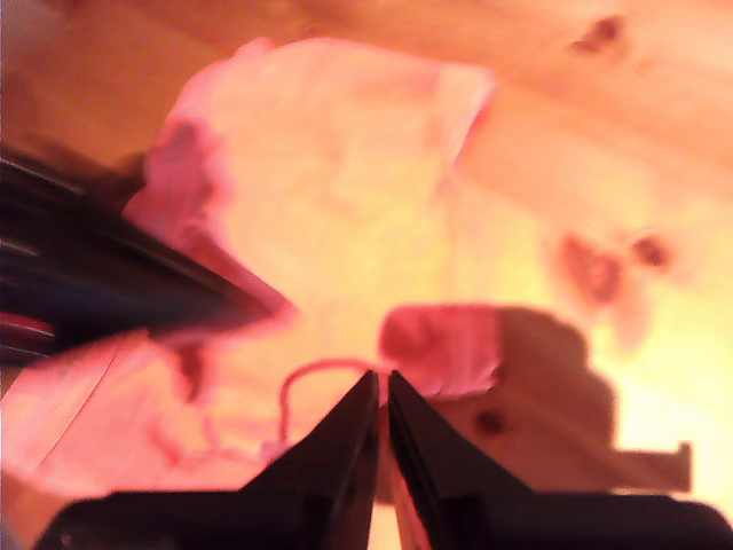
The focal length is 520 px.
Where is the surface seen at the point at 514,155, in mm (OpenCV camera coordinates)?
(77, -66, 286)

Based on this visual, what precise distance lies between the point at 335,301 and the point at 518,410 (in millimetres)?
113

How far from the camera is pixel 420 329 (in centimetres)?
27.5

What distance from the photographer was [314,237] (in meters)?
0.311

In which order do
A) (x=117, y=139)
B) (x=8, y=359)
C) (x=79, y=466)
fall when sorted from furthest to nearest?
1. (x=117, y=139)
2. (x=79, y=466)
3. (x=8, y=359)

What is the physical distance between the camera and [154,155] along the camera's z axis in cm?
37.1

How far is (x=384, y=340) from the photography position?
0.918ft

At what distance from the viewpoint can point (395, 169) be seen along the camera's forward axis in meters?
0.307

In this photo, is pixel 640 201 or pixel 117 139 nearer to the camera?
pixel 640 201

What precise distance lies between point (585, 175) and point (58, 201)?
242 millimetres

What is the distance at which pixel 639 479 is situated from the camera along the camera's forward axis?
0.743ft

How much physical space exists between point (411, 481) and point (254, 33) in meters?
0.364

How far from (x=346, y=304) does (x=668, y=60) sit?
21.4cm

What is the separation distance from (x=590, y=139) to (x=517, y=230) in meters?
0.062

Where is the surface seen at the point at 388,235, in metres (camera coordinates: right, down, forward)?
(0.009, -0.023, 0.296)

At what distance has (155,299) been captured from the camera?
20.7 cm

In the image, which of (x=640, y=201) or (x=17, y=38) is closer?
(x=640, y=201)

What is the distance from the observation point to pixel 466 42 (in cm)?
31.6

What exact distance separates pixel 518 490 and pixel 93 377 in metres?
0.307

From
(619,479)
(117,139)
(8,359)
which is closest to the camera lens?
(8,359)

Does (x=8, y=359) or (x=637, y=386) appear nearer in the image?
(x=8, y=359)

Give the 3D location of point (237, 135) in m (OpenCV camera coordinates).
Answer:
(-0.091, -0.094, 0.352)

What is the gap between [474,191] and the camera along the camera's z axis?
28.7cm
